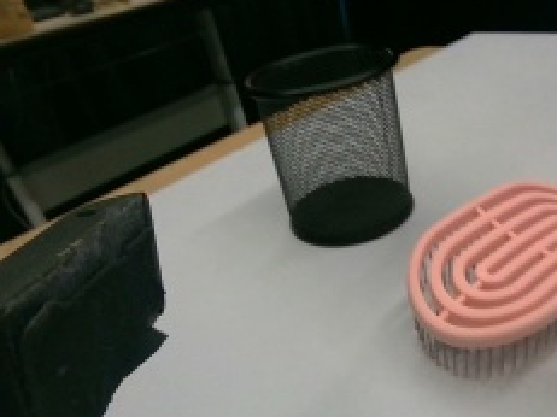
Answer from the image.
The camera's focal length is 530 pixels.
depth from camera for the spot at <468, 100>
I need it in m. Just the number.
0.486
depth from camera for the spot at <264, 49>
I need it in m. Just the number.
2.449
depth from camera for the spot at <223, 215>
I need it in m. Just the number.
0.399
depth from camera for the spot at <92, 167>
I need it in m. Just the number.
1.820
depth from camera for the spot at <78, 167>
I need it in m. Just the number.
1.793
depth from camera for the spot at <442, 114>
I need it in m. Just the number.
0.471
